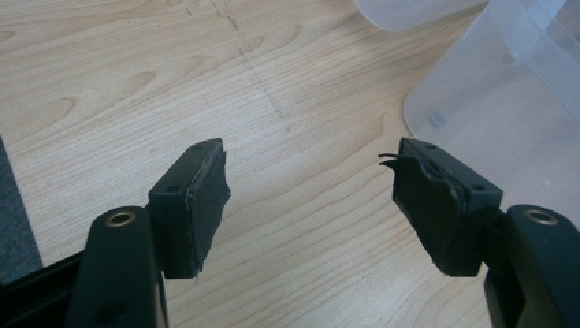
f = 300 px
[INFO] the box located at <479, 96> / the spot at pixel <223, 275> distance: 169 mm
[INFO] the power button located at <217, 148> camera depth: can't see any power button
